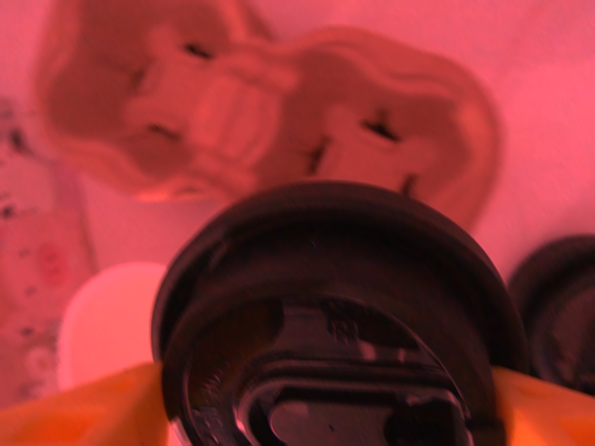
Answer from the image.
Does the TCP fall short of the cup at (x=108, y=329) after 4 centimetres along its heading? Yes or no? Yes.
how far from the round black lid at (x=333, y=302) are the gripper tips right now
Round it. Approximately 3 centimetres.
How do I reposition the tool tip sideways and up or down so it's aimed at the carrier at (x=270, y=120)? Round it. 2 centimetres to the left and 4 centimetres up.
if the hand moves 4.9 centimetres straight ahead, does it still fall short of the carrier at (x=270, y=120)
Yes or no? Yes.
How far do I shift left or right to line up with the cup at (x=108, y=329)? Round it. 9 centimetres to the left.
